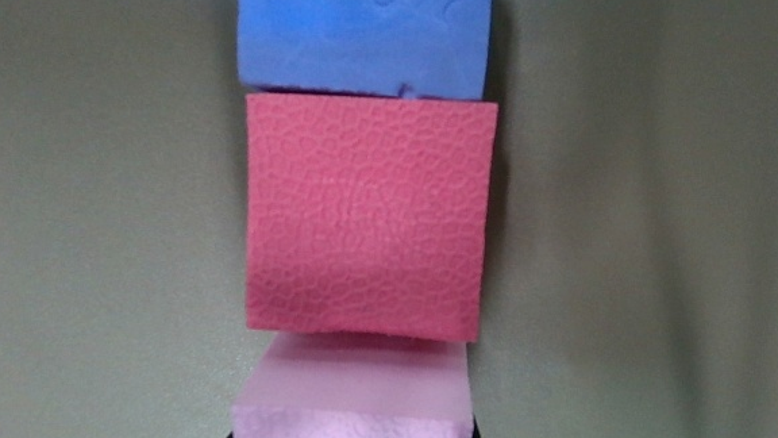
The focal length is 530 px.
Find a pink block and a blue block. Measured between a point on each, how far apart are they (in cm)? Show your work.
Pink block: pixel (368, 187), depth ~ 13.0 cm
Blue block: pixel (355, 7), depth ~ 12.1 cm
Difference in the image plane ~ 4.1 cm
Depth difference = 13.0 - 12.1 = 0.9 cm
Distance = sqrt(difference in the image plane**2 + depth difference**2) = sqrt(4.1**2 + 0.9**2) = 4.2 cm
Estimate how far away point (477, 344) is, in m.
0.197
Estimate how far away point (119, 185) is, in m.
0.180
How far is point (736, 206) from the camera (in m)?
0.189
